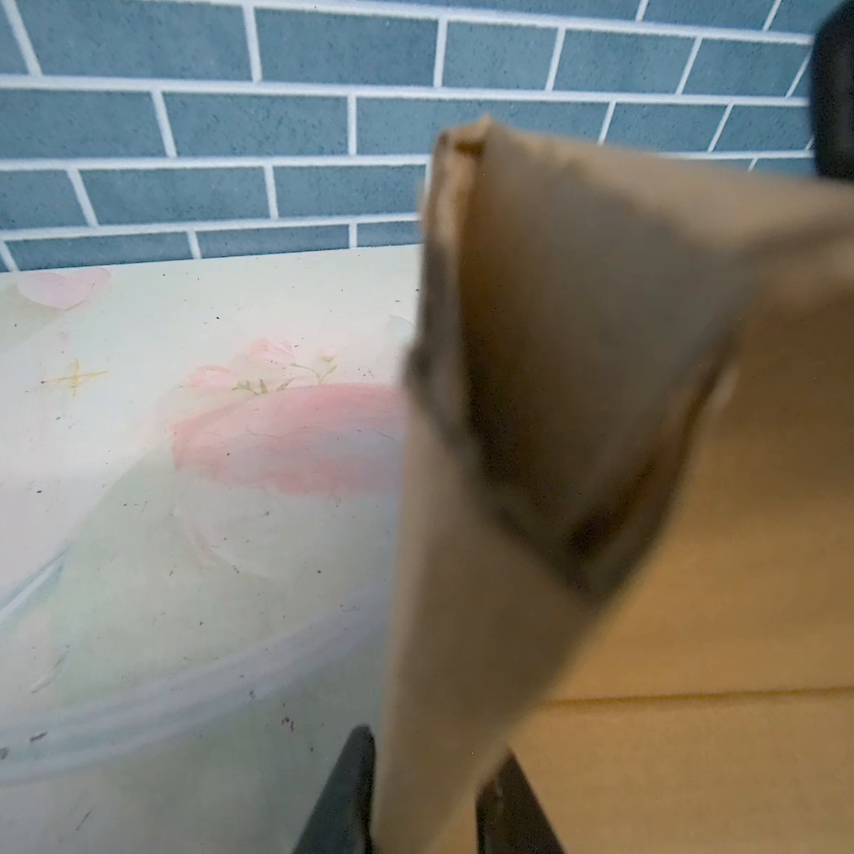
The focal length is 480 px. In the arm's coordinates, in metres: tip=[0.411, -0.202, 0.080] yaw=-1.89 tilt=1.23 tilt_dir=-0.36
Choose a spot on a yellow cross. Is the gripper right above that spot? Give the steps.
Yellow cross: pixel (71, 378)
Where the gripper would land: (389, 822)
Error right in the image ≈ -0.180 m
Error up in the image ≈ 0.188 m
Image right, in the arm's axes = (cos(yaw), sin(yaw)) = (cos(-1.89), sin(-1.89)) = (-0.314, -0.949)
Image up, in the arm's axes = (-sin(yaw), cos(yaw)) = (0.949, -0.314)
Move = error right × image right + error up × image up = -0.180 × (-0.314, -0.949) + 0.188 × (0.949, -0.314) = (0.235, 0.112) m
Target = tip + move = (0.411, -0.202) + (0.235, 0.112) = (0.646, -0.090) m
Length of the move = √(0.235² + 0.112²) = 0.260 m
Lined up (within 0.02 m)? 0.260 ≥ 0.02, so no
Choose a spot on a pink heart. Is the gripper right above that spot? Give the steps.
Pink heart: pixel (62, 292)
Where the gripper would land: (389, 822)
Error right in the image ≈ -0.221 m
Error up in the image ≈ 0.266 m
Image right, in the arm's axes = (cos(yaw), sin(yaw)) = (cos(-1.89), sin(-1.89)) = (-0.314, -0.949)
Image up, in the arm's axes = (-sin(yaw), cos(yaw)) = (0.949, -0.314)
Move = error right × image right + error up × image up = -0.221 × (-0.314, -0.949) + 0.266 × (0.949, -0.314) = (0.322, 0.126) m
Target = tip + move = (0.411, -0.202) + (0.322, 0.126) = (0.733, -0.076) m
Length of the move = √(0.322² + 0.126²) = 0.346 m
Lined up (within 0.02 m)? 0.346 ≥ 0.02, so no
